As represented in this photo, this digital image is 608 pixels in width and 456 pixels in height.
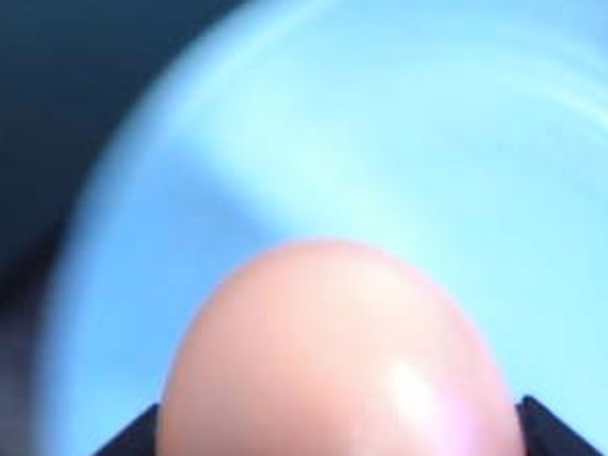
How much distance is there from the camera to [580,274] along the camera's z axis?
0.825ft

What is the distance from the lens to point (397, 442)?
8.4cm

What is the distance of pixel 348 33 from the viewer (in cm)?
21.7

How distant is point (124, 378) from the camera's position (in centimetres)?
22.3

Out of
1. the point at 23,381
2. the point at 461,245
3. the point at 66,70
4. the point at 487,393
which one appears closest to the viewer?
the point at 487,393

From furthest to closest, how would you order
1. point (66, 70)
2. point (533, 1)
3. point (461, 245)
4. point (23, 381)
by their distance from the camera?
point (66, 70)
point (23, 381)
point (461, 245)
point (533, 1)

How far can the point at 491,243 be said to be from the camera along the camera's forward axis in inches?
9.77

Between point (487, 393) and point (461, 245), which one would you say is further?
point (461, 245)

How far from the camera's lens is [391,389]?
0.087 meters

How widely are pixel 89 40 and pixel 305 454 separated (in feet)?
0.965

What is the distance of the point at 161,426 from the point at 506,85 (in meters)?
0.165

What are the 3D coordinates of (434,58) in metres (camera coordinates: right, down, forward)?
(0.032, -0.042, 0.228)

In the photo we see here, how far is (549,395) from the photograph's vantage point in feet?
0.797

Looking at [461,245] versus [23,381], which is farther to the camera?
[23,381]

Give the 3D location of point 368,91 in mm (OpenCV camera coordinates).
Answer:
(16, -34, 228)

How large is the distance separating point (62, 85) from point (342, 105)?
0.154 metres

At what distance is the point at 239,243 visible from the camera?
227 mm

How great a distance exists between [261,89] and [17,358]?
0.473 feet

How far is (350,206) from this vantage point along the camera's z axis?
0.239 metres

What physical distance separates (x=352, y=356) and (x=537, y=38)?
165 millimetres

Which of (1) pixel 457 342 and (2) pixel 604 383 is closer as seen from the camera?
(1) pixel 457 342

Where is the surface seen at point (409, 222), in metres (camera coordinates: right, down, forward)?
(0.028, -0.001, 0.244)

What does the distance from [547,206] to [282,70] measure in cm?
8.4
